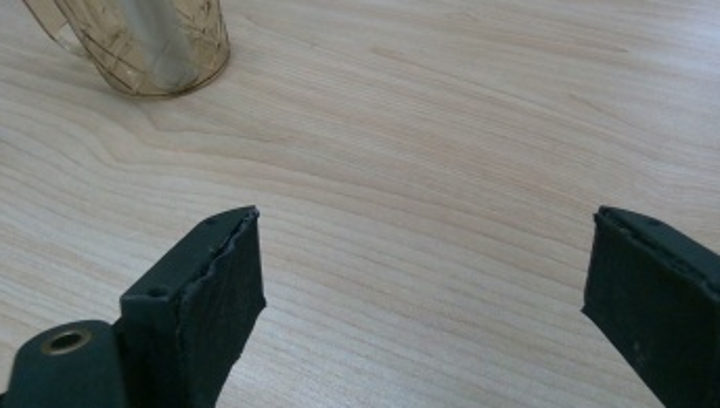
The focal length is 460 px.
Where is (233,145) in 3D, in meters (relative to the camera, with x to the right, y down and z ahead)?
(-0.061, -0.029, 0.225)

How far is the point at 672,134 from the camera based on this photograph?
0.218 metres

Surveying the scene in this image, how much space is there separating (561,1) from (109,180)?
0.970 ft

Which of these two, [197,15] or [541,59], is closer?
[197,15]

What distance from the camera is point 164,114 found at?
0.241 meters

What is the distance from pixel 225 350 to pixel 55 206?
0.552ft

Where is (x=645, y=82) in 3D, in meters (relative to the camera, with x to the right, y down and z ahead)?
(0.159, -0.068, 0.244)

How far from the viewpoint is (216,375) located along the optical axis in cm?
7.6

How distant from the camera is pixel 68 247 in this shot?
19.1 cm

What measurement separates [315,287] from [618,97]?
19.1 cm

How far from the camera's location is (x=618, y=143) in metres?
0.216

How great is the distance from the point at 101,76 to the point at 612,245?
27.6cm

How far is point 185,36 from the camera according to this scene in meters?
0.232

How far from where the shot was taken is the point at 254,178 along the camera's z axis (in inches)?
8.27

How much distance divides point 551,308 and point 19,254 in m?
0.210

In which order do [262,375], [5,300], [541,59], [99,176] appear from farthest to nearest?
1. [541,59]
2. [99,176]
3. [5,300]
4. [262,375]

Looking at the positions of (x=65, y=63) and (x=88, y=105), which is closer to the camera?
(x=88, y=105)

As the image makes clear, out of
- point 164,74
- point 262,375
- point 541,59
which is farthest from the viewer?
point 541,59

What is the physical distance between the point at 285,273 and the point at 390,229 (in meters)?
0.046

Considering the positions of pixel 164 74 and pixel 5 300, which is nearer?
pixel 5 300

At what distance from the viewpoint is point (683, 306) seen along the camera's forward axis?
0.223ft

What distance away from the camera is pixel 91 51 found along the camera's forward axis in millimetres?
234

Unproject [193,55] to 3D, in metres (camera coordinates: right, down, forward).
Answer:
(-0.086, -0.077, 0.241)
